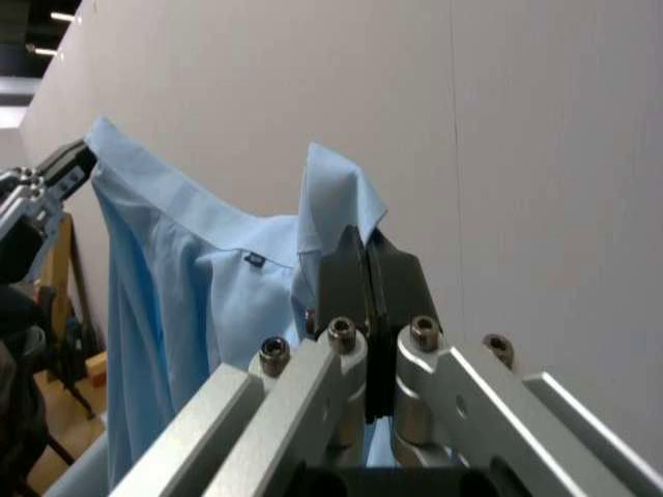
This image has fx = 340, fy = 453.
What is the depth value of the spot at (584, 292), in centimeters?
52.6
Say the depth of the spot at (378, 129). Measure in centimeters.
73.7
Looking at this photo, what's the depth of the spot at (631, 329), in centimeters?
49.5
